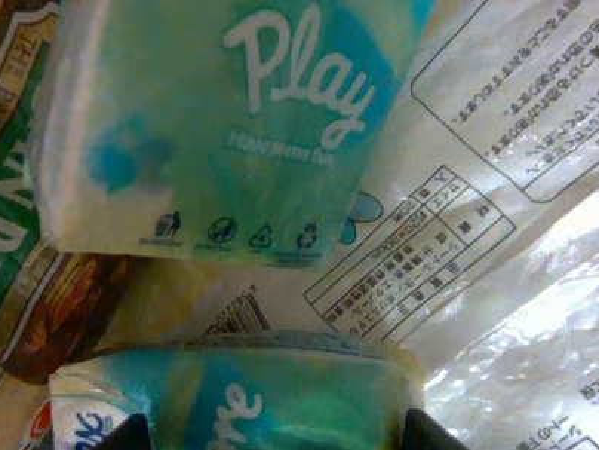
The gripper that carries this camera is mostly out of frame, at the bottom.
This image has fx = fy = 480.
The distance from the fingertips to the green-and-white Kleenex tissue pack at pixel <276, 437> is 0.015 m.
